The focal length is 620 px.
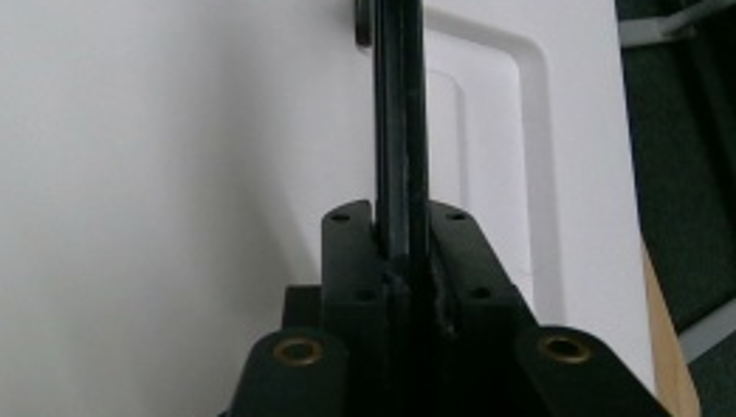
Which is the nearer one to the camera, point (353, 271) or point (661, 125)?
point (353, 271)

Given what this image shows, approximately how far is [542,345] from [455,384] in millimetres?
12

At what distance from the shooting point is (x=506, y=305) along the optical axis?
0.254 feet

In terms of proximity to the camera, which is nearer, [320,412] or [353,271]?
[320,412]

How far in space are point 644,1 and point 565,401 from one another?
1.786 m

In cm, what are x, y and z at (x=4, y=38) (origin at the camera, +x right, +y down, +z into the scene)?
(-9.8, -4.6, 15.9)

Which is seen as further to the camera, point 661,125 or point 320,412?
point 661,125

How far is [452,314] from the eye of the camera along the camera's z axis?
0.079 m

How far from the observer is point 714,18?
1.569 metres

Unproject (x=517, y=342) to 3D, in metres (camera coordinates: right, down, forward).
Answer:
(0.018, 0.016, 0.074)

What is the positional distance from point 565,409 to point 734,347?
179.6 cm

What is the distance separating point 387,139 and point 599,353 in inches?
1.65

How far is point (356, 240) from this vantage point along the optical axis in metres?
0.097

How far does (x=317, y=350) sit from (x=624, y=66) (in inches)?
64.80

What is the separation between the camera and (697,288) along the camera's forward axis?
154.6 centimetres

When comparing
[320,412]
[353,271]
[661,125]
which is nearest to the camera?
[320,412]

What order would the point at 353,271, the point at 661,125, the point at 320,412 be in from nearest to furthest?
the point at 320,412 → the point at 353,271 → the point at 661,125

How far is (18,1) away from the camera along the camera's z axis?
163mm

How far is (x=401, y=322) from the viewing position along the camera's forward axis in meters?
0.087

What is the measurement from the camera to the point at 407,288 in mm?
89

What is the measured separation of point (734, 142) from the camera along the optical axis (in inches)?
68.65

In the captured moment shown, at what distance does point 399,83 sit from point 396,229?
23 mm

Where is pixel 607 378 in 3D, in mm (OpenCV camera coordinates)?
(26, 18, 67)
